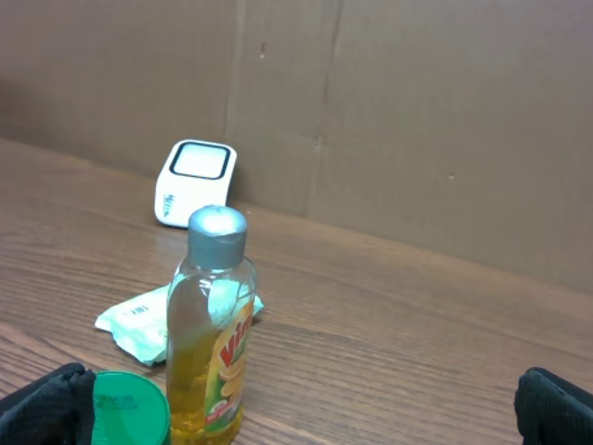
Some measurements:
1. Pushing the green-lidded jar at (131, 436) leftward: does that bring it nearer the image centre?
no
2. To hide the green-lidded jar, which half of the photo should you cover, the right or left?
left
